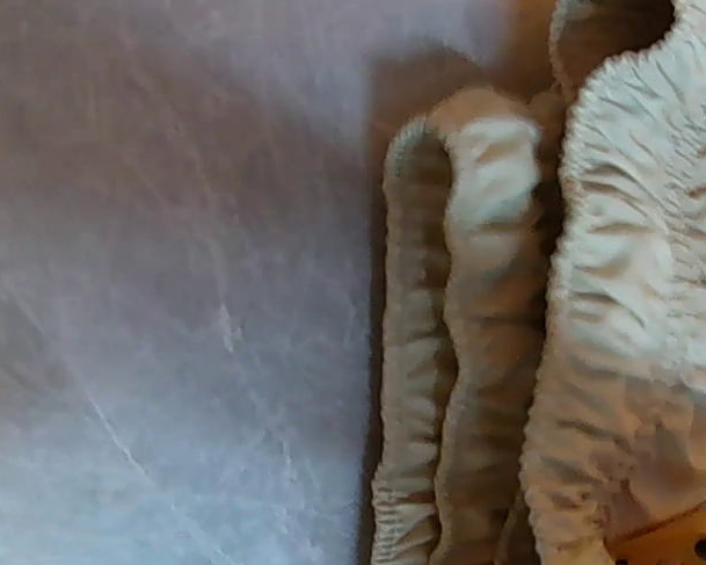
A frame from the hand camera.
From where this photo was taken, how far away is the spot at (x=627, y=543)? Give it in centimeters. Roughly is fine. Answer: Around 17 cm.
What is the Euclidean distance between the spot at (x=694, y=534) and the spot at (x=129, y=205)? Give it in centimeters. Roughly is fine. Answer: Around 14 cm.
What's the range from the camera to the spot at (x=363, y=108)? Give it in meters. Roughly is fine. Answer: Around 0.16 m.
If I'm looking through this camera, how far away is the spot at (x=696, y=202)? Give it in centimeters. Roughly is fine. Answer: Around 17 cm.
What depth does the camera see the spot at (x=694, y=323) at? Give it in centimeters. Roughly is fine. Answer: Around 17 cm.
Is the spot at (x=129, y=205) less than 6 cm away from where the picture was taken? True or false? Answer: False.
